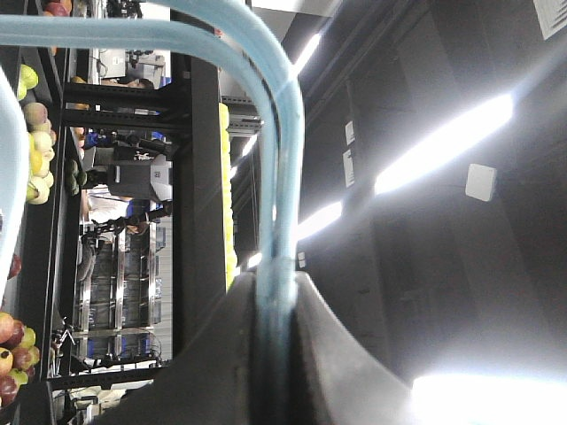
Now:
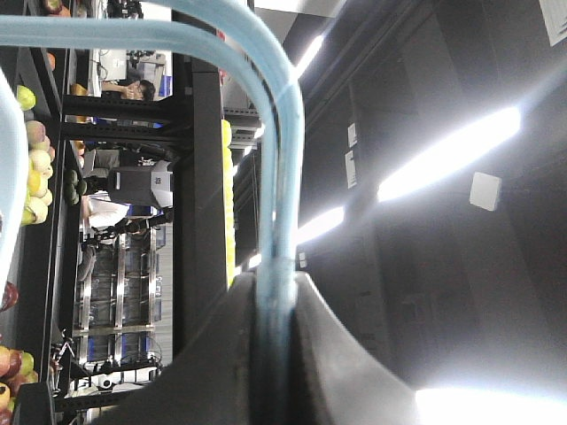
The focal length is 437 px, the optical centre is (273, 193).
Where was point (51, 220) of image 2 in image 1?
[53, 202]
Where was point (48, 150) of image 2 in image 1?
[49, 133]
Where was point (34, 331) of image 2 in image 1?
[35, 310]
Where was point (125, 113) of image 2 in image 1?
[124, 101]
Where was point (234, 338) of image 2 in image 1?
on the gripper
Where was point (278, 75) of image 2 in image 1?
moved
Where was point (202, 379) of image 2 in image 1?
on the gripper
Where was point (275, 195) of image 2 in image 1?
moved
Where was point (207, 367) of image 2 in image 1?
on the gripper
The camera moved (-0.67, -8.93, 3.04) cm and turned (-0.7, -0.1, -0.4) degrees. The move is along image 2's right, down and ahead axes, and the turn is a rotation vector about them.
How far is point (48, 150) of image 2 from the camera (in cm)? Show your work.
Same point in image 1: (49, 133)
Lens distortion: small
With the camera's turn undone = (49, 133) rotated by (0.7, 0.1, 0.4) degrees = (50, 126)
Shift in y = 126 - 150 = -24 px
Pixels from centre = 126 - 193 = -67 px
Depth = (focal length × move down - pixels from centre × move ahead) / shift = (437 × (-8.93) - (-67) × 3.04) / (-24) = (-3902.41 - (-203.68)) / (-24) = -3698.73 / (-24) = 154.1 cm
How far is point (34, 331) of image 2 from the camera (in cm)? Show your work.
Same point in image 1: (35, 310)
Lens distortion: small
With the camera's turn undone = (35, 310) rotated by (0.7, 0.1, 0.4) degrees = (36, 303)
Shift in y = 303 - 331 = -28 px
Pixels from centre = 303 - 193 = 110 px
Depth = (focal length × move down - pixels from centre × move ahead) / shift = (437 × (-8.93) - 110 × 3.04) / (-28) = (-3902.41 - 334.4) / (-28) = -4236.81 / (-28) = 151.3 cm
